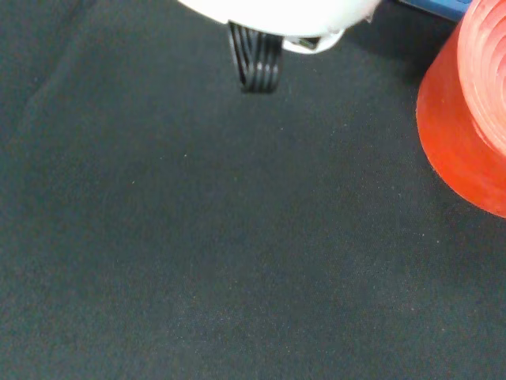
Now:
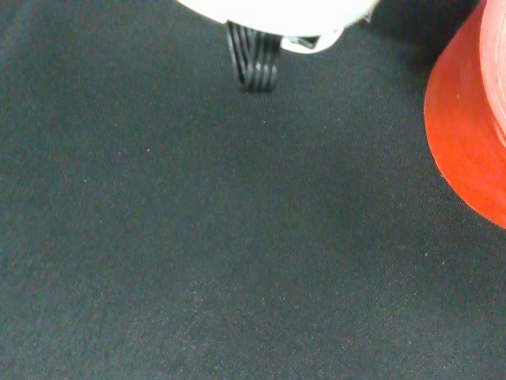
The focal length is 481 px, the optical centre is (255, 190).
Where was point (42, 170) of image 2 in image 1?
[97, 174]
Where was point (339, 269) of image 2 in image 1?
[350, 250]
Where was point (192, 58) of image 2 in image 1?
[219, 77]
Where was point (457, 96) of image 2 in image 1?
[442, 101]
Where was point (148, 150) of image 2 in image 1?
[185, 155]
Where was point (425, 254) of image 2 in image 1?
[422, 235]
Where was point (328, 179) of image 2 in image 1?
[338, 175]
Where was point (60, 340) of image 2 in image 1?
[117, 316]
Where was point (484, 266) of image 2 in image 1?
[472, 243]
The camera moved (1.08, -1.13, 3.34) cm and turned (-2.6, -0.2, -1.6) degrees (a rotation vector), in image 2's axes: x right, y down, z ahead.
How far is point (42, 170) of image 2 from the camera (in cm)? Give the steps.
Match in image 1: (97, 174)
Lens distortion: small
Corrected for the turn = (97, 174) rotated by (2.6, 0.2, 1.6) degrees = (99, 148)
Parallax in x = 99 - 42 = 57 px
Pixels from centre = 99 - 255 = -156 px
Depth = (focal length * move right - pixels from centre * move ahead) / parallax = (481 * 1.08 - (-156) * 3.34) / 57 = (519.48 - (-521.04)) / 57 = 1040.52 / 57 = 18.3 cm
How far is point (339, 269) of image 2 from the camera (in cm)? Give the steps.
Match in image 1: (350, 250)
Lens distortion: small
Corrected for the turn = (350, 250) rotated by (2.6, 0.2, 1.6) degrees = (350, 231)
Parallax in y = 231 - 269 = -38 px
Pixels from centre = 231 - 190 = 41 px
Depth = (focal length * move down - pixels from centre * move ahead) / parallax = (481 * (-1.13) - 41 * 3.34) / (-38) = (-543.53 - 136.94) / (-38) = -680.47 / (-38) = 17.9 cm
